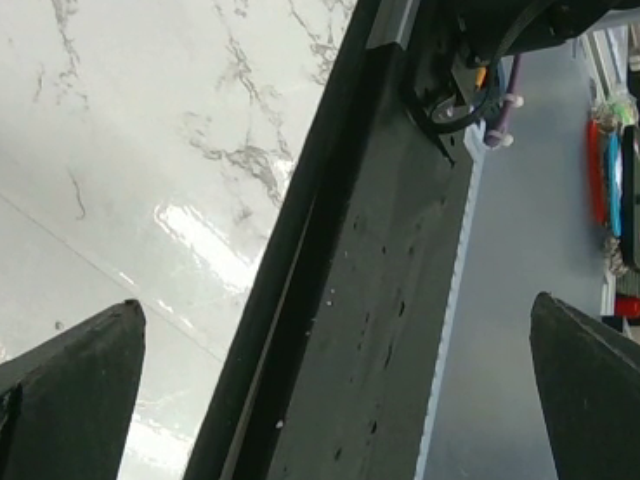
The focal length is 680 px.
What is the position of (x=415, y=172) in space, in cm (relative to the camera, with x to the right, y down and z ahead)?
(5.2, -3.7, 36.7)

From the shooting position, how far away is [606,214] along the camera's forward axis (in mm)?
761

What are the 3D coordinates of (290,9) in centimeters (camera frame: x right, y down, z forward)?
(-1.2, -9.7, 28.5)

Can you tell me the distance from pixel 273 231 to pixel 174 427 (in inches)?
3.35

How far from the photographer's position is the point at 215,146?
0.241m

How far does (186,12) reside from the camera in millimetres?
231

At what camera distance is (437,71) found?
384 mm

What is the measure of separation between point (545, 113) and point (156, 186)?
487 mm

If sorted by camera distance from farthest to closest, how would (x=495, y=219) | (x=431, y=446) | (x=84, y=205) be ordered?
(x=495, y=219), (x=431, y=446), (x=84, y=205)

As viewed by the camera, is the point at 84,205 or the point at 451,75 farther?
the point at 451,75

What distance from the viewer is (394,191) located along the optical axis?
0.348 meters

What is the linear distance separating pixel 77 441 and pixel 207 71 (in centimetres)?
15.6

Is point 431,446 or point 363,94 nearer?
point 363,94

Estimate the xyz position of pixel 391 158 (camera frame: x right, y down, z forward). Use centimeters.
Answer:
(3.6, -4.2, 34.6)

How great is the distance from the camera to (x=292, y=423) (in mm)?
266

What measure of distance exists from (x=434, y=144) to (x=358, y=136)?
7.5 cm

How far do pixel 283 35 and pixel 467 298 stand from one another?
0.705 ft

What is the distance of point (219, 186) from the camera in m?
0.241

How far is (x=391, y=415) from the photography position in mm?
326

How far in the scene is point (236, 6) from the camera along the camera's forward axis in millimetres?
255

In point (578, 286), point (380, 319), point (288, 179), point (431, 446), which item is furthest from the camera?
point (578, 286)

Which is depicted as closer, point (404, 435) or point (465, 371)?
point (404, 435)

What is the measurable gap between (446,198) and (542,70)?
0.929 ft
